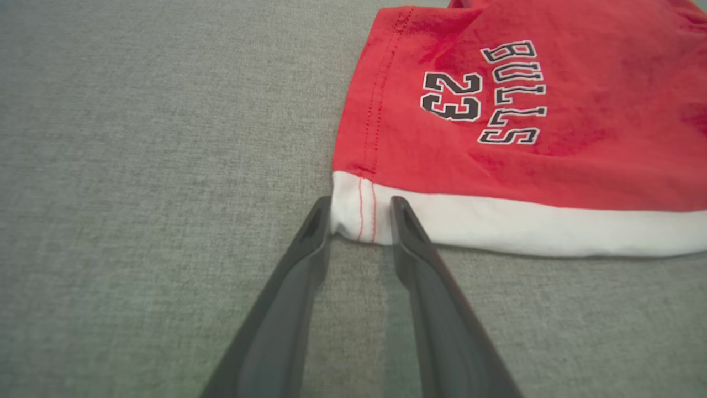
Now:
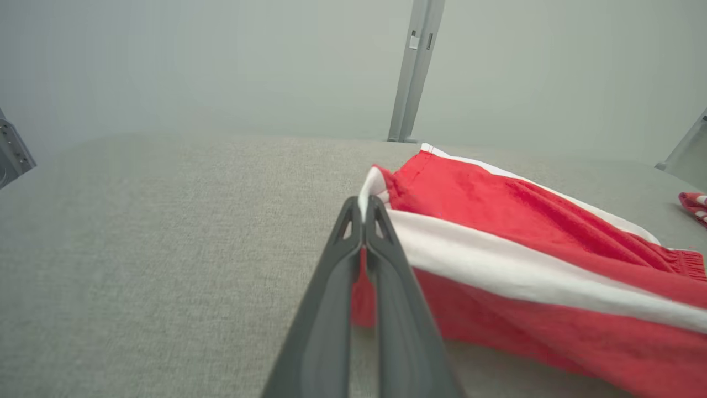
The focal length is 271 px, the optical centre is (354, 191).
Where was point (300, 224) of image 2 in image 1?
[247, 51]
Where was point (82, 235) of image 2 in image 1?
out of view
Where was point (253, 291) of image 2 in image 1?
[151, 127]
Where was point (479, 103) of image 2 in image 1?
out of view
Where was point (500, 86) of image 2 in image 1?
out of view
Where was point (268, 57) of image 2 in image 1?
out of view
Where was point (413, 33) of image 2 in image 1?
out of view
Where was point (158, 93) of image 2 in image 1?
out of view
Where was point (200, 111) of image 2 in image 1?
out of view
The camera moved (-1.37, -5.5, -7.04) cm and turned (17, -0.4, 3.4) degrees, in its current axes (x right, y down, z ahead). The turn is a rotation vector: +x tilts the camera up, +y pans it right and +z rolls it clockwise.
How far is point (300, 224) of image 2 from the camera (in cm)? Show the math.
Same point in image 1: (247, 51)
Lens distortion: small
With the camera's turn undone = (247, 51) rotated by (-17, 0.4, -3.4) degrees = (254, 147)
Disparity in y = 147 - 224 = -77 px
Pixels from centre = 147 - 191 = -44 px
Depth = (focal length * move down - pixels from centre * move ahead) / disparity = (271 * (-5.5) - (-44) * (-7.04)) / (-77) = (-1490.5 - 309.76) / (-77) = -1800.26 / (-77) = 23.4 cm
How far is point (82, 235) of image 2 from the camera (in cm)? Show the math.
Same point in image 1: out of view, so can't triangulate
Estimated depth ≈ 19.6 cm
